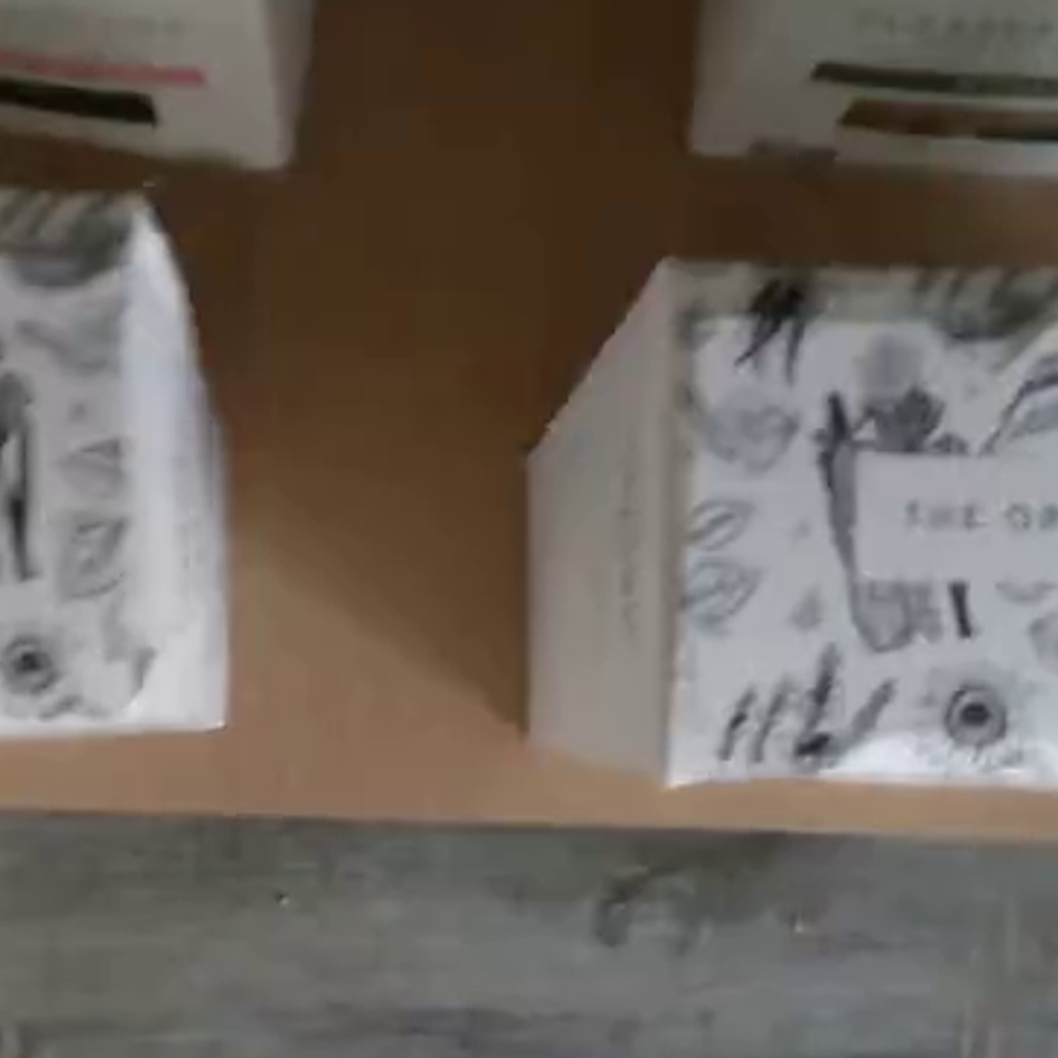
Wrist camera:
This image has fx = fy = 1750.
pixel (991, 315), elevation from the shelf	19 centimetres
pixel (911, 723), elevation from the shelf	19 centimetres
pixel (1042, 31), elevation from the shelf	8 centimetres
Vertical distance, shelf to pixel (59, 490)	19 centimetres
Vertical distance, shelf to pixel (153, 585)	18 centimetres
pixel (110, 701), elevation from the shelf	18 centimetres
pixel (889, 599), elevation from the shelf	19 centimetres
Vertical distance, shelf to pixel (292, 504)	0 centimetres
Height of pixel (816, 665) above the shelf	19 centimetres
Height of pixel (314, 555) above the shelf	0 centimetres
